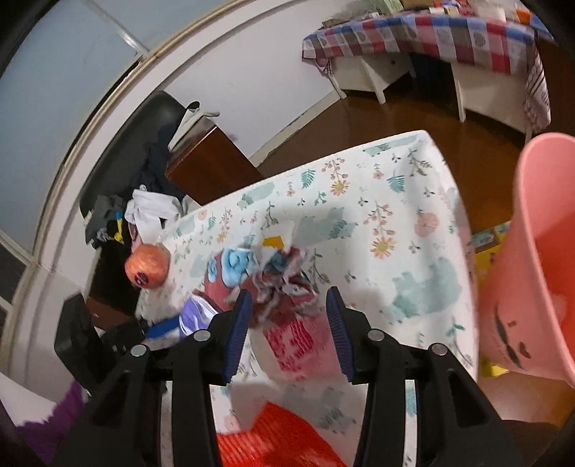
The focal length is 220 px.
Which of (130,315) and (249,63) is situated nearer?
(130,315)

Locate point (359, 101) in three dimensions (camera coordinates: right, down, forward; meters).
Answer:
(0.456, -0.877, 1.187)

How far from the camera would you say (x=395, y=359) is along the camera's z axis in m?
0.062

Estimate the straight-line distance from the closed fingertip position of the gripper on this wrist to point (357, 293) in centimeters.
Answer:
6.6

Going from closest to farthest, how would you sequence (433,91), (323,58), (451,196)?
(451,196) < (433,91) < (323,58)

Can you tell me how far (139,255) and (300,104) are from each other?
1.358 meters

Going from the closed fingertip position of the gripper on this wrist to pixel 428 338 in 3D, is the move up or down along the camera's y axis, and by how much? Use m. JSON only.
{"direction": "down", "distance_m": 0.032}

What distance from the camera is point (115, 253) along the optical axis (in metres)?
0.753

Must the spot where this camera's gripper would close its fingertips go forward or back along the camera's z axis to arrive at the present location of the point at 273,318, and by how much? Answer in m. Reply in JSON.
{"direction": "forward", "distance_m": 0.023}

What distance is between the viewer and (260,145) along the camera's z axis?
4.355 ft

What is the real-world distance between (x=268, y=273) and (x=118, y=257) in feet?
3.085

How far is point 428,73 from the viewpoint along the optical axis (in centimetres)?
94.0

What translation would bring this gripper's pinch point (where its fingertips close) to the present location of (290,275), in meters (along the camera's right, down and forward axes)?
(0.000, -0.009, 0.030)

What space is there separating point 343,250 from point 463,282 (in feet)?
0.354

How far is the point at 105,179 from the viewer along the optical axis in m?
0.796

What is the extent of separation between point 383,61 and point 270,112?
0.774 metres

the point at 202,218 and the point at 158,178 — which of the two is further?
the point at 158,178

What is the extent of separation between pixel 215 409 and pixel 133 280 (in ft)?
0.837

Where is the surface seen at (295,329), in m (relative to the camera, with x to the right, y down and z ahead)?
(0.005, 0.062, 0.141)

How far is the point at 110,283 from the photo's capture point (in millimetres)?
646

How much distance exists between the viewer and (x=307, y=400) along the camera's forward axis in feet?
0.455

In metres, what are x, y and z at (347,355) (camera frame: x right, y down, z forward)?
(0.022, 0.045, 0.074)

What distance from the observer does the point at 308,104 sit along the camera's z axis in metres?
1.289

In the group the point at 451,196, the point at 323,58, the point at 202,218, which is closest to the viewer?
the point at 451,196

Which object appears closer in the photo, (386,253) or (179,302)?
(386,253)

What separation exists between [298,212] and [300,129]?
1.310 meters

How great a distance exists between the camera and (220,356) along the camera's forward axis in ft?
0.223
